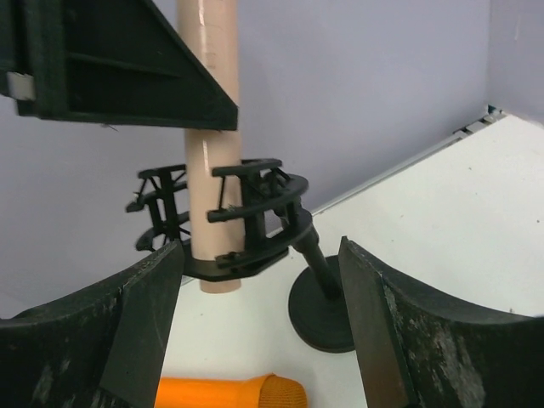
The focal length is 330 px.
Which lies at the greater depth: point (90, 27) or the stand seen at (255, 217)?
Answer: The stand seen at (255, 217)
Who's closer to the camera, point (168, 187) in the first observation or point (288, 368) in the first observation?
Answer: Point (168, 187) in the first observation
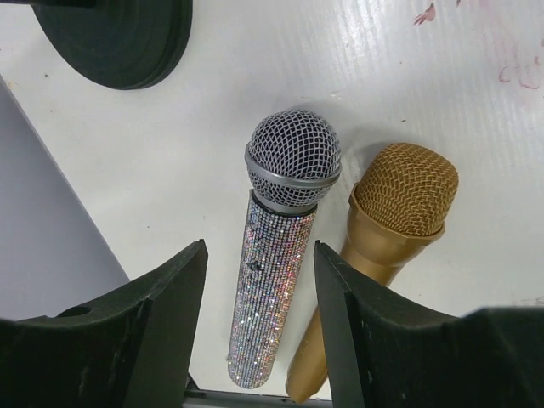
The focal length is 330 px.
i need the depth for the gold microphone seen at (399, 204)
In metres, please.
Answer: About 0.152 meters
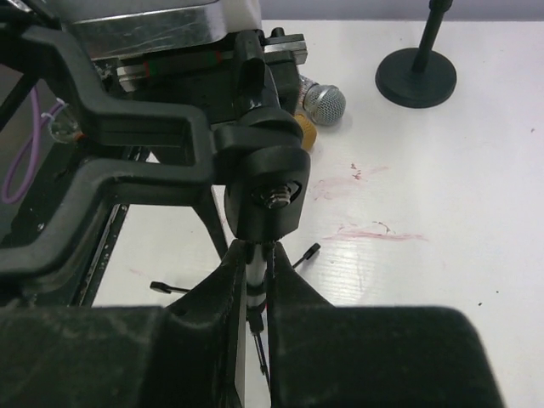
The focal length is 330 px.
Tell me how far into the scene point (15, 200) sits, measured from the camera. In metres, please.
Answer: About 0.442 meters
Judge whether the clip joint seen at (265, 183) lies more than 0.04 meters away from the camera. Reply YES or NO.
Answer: YES
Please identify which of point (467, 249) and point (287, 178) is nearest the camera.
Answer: Point (287, 178)
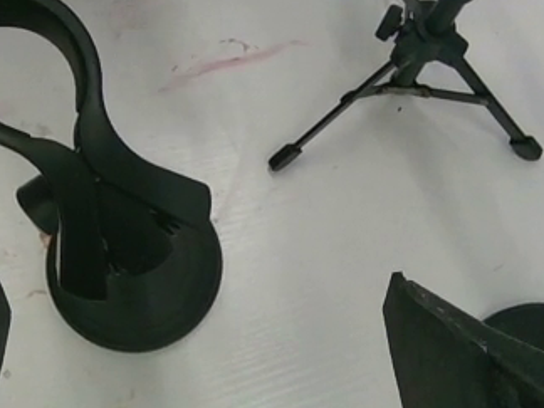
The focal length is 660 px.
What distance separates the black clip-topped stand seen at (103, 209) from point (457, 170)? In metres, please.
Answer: About 0.315 meters
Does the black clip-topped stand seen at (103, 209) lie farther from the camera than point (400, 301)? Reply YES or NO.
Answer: YES
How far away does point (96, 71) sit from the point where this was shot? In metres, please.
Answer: About 0.190 meters
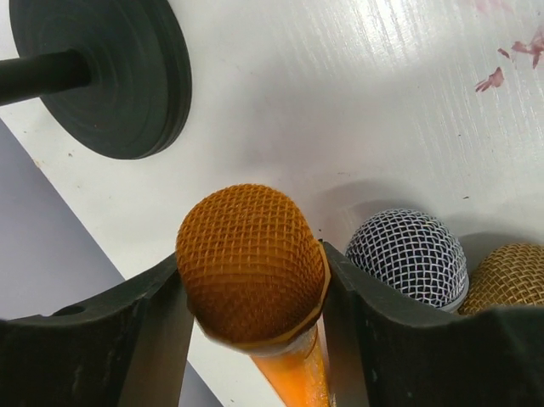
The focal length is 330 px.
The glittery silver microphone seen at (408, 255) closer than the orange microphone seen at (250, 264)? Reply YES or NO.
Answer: NO
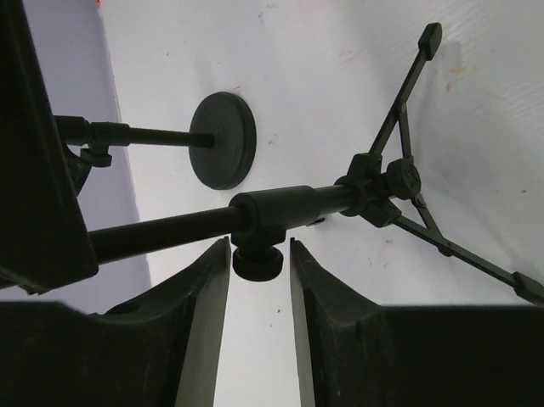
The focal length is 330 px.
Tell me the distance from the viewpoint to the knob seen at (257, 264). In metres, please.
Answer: About 0.131 meters
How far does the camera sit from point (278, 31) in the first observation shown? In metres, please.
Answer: About 0.367 meters
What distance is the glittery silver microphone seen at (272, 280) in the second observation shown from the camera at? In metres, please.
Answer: About 0.203 meters
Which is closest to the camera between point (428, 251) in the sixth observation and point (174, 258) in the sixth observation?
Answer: Point (428, 251) in the sixth observation
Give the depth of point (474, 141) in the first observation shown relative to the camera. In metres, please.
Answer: About 0.449 meters
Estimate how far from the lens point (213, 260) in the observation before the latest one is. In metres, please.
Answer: About 0.097 meters
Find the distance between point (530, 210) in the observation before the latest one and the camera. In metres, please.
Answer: About 0.136 meters
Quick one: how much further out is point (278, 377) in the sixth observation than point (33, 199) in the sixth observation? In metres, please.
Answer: About 0.284 meters
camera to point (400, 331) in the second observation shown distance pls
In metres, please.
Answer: About 0.047 meters
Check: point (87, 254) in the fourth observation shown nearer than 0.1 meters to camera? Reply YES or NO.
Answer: NO
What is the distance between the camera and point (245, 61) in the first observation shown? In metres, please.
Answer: About 0.375 meters
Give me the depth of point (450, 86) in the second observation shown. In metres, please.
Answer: About 0.161 meters
